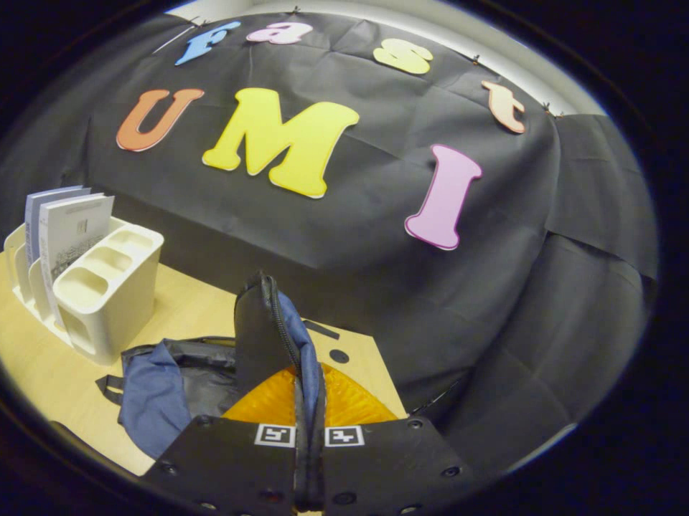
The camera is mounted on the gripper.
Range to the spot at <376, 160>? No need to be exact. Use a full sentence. In camera coordinates, the spot at <376, 160> has a depth of 0.54 metres.
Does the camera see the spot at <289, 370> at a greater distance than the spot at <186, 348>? No.
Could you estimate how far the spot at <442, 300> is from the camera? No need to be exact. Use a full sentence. The estimated depth of the spot at <442, 300> from the camera is 0.63 metres.
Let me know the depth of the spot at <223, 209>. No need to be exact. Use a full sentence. The range from the camera to the spot at <223, 209> is 0.54 metres.
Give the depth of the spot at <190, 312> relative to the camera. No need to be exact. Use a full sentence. Relative to the camera, the spot at <190, 312> sits at a depth of 0.45 metres.
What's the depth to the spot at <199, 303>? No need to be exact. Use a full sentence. The camera is separated from the spot at <199, 303> by 0.50 metres.
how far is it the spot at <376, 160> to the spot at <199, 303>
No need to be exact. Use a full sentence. distance from the spot at <376, 160> to the spot at <199, 303> is roughly 0.60 metres
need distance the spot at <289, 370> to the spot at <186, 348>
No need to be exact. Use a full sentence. The estimated distance from the spot at <186, 348> to the spot at <289, 370> is 0.30 metres.
